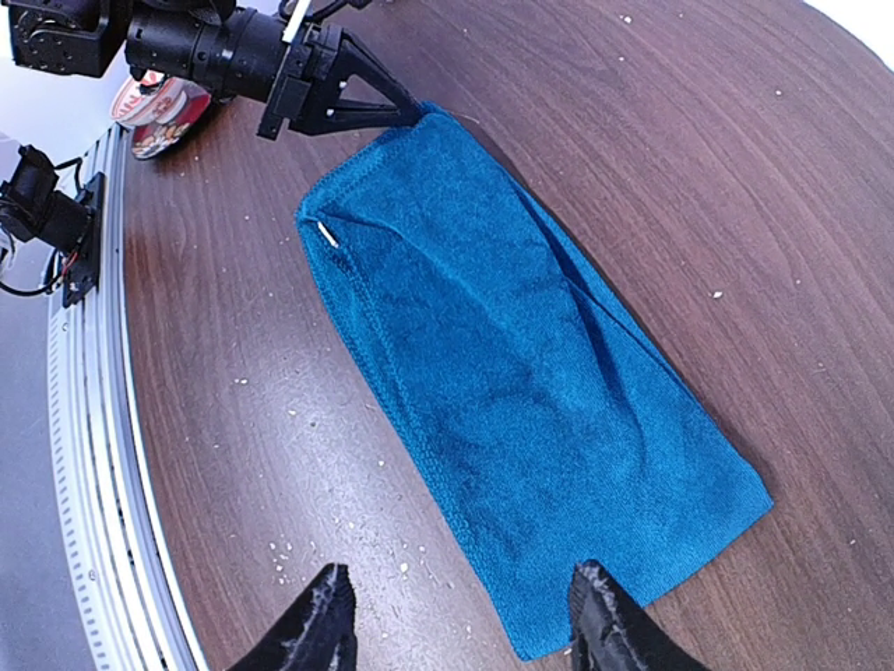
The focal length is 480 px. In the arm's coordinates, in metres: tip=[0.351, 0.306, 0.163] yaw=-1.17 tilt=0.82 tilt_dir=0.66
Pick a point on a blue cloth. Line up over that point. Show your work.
Blue cloth: at (563, 448)
Going straight down, the gripper lands at: (535, 542)
Error right in the picture: about 0.016 m
Error up in the picture: about 0.046 m
Picture right, in the arm's axes = (cos(yaw), sin(yaw)) = (cos(-1.17), sin(-1.17)) = (0.390, -0.921)
Picture up, in the arm's axes = (-sin(yaw), cos(yaw)) = (0.921, 0.390)
Move = error right * picture right + error up * picture up = 0.016 * (0.390, -0.921) + 0.046 * (0.921, 0.390) = (0.049, 0.003) m
Goal = tip + move = (0.351, 0.306) + (0.049, 0.003) = (0.400, 0.309) m
Distance to move = sqrt(0.049^2 + 0.003^2) = 0.049 m
Lined up before the move (within 0.02 m)? 0.049 >= 0.02, so no
